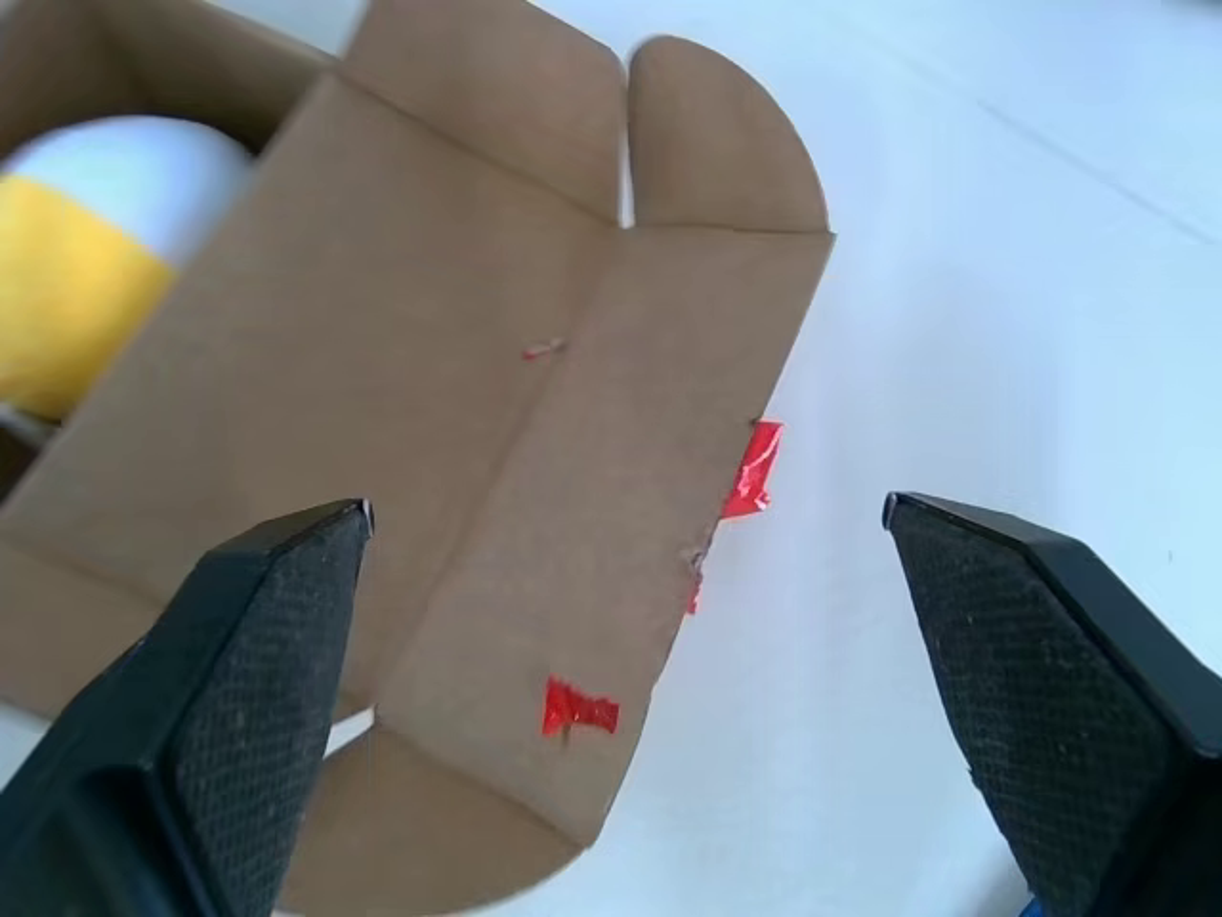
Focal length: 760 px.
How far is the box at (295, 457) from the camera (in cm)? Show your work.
Real size ~ 15.8 cm
Edge pixels: (42, 457), (739, 457)
Size in pixels = 739 - 42 = 697 px
Depth = focal length * real size / size in pixels = 760 * 15.8 / 697 = 17.2 cm
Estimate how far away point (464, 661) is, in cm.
18.0
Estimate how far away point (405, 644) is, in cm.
18.6
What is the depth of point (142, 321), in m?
0.184
